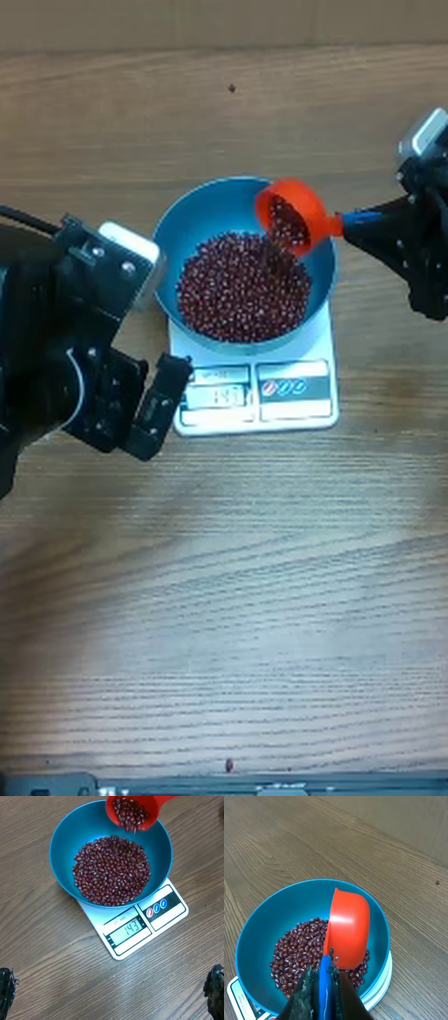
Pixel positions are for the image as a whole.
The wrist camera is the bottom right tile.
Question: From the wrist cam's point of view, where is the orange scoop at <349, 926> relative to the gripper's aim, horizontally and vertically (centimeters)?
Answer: 1.2 cm right, 0.2 cm up.

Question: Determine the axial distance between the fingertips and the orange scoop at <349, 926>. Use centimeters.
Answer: 4.8 cm.

